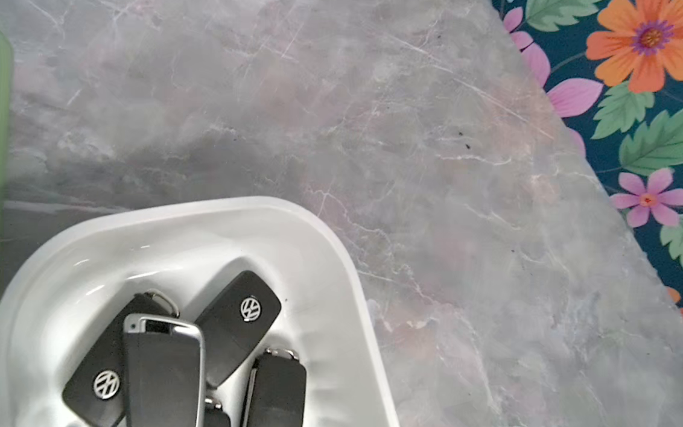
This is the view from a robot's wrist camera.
Of the silver-edged car key seen at (164, 402) and the storage box seen at (321, 292), which one is farther from the camera? Tell me briefly.
The storage box is the more distant one.
How far from the point at (56, 351) is the silver-edged car key seen at (164, 402)? Use mm. Tell me briefly.
I get 63 millimetres.
farther from camera: the point at (284, 24) than the point at (639, 201)?
No
I want to know how far the point at (285, 133) is from the camera. Use mm. Tell me briefly.
Estimated at 286 millimetres.
